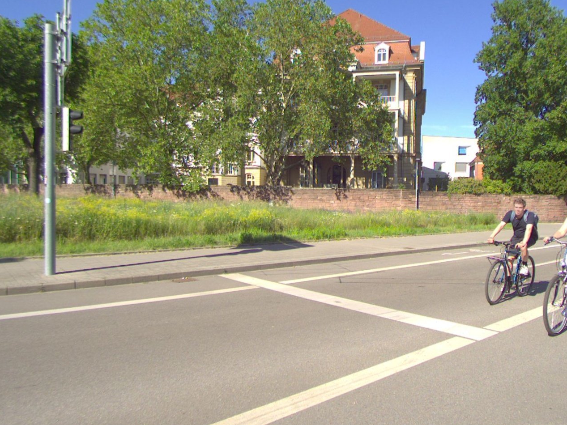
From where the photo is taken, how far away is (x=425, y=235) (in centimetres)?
1919

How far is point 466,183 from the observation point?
34.9 m

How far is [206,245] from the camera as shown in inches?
513

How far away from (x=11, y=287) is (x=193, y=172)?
32723 millimetres

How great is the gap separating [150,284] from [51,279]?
171 centimetres

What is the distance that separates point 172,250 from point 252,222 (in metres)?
4.24

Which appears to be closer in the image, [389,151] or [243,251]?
[243,251]

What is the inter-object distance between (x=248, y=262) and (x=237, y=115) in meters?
24.6

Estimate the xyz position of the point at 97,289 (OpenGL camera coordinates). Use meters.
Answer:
(-3.29, -1.31, -8.08)

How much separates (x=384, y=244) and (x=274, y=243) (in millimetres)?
3836

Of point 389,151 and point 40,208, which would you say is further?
point 389,151

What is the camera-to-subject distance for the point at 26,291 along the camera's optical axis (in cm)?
789

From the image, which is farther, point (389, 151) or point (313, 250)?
point (389, 151)

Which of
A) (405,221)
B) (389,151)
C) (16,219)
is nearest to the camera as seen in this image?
(16,219)

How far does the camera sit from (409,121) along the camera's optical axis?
46.6m

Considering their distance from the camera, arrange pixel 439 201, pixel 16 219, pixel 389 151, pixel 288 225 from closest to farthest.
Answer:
pixel 16 219 < pixel 288 225 < pixel 439 201 < pixel 389 151

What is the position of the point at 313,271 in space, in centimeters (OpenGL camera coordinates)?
(71, -130, -1014)

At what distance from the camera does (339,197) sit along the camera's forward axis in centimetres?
3624

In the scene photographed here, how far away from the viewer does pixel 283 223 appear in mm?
17261

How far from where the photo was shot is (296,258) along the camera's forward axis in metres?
11.6

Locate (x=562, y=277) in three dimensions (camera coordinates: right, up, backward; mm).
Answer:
(3358, -746, -5173)

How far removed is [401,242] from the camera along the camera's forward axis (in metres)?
16.0

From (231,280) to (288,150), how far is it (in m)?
39.5
